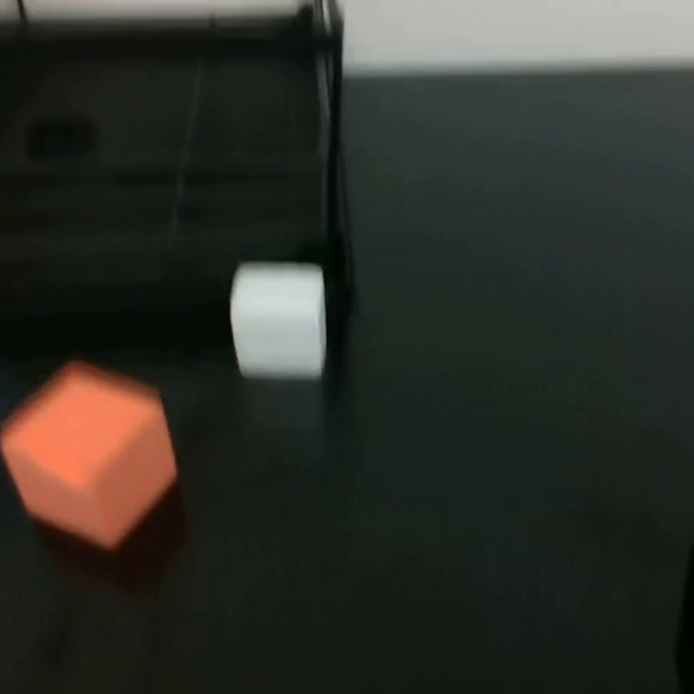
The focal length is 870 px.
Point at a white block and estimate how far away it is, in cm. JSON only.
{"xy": [276, 300], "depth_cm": 36.3}
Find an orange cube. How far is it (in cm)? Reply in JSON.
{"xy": [87, 447], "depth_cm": 28.7}
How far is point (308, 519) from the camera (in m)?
0.312
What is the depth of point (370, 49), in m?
0.631
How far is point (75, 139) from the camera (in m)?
0.484
